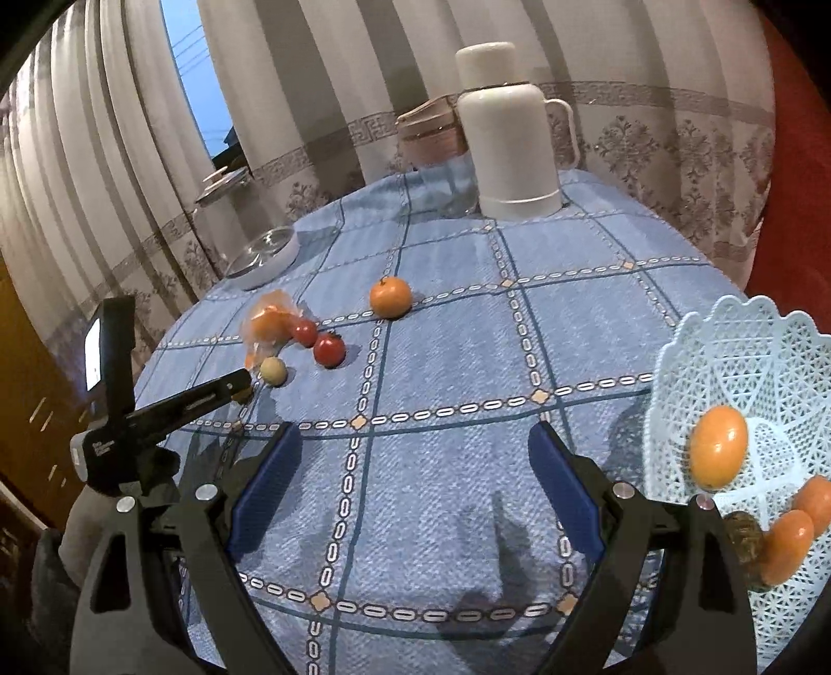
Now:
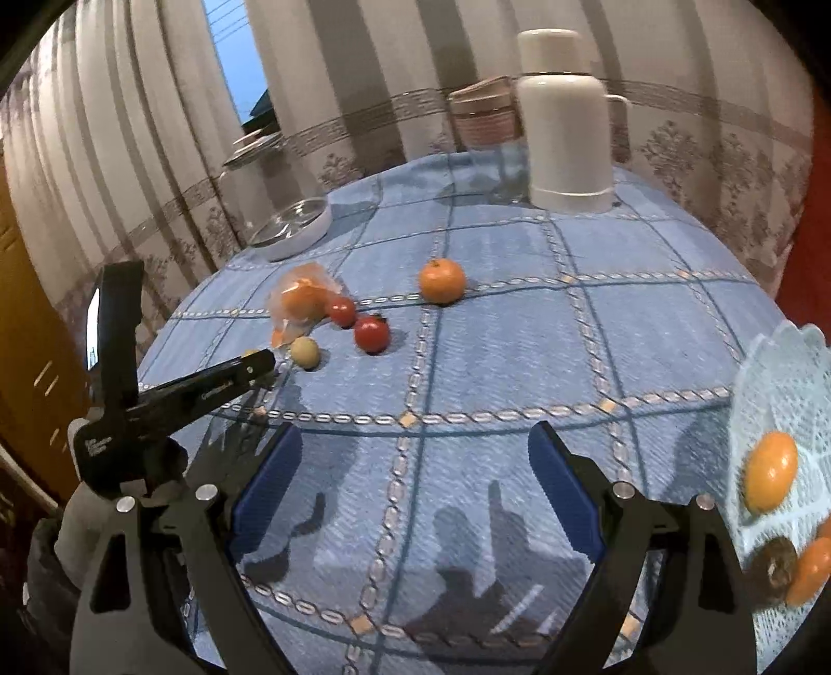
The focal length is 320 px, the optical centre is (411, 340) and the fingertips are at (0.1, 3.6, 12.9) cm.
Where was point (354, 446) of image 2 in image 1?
[314, 448]
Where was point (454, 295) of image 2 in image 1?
[401, 309]
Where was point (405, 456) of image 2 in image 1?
[356, 454]
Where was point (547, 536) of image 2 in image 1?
[482, 519]
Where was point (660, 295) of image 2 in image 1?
[602, 288]
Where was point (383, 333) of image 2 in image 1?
[338, 348]
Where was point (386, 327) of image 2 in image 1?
[341, 343]
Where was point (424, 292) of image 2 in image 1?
[374, 309]
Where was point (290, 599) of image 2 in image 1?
[262, 583]
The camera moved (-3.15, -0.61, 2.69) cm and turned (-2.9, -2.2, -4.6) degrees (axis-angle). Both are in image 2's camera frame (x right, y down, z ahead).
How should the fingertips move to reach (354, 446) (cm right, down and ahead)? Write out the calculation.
Match in image 1: (314, 448)
Lens distortion: too large to triangulate
Depth by eye ~ 19.7 cm
Right of the camera ~ -3.7 cm
Down from the camera ~ 6.9 cm
Offset = (right, down, depth) - fingertips = (-3.7, 6.9, 19.7) - (0.1, 3.6, 12.9) = (-3.8, 3.3, 6.8) cm
Between the fingers? no
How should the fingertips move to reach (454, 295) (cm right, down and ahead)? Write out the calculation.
Match in image 1: (401, 309)
Lens distortion: small
Without the rotation = (401, 309) rotated by (2.9, 2.2, 4.6) degrees = (416, 292)
Parallax in x = 416 - 454 = -38 px
Pixels from centre = 416 - 411 = 5 px
Depth = (focal length * move right - pixels from centre * move ahead) / parallax = (320 * (-3.15) - 5 * 2.69) / (-38) = (-1008 - 13.45) / (-38) = -1021.45 / (-38) = 26.9 cm
Right of the camera = (x - centre x) * depth / focal length = (454 - 411) * 26.9 / 320 = 3.6 cm
Down from the camera = (y - centre y) * depth / focal length = (295 - 340) * 26.9 / 320 = -3.8 cm
Offset = (right, down, depth) - fingertips = (3.6, -3.8, 26.9) - (0.1, 3.6, 12.9) = (3.5, -7.4, 14.0) cm
Between the fingers? no
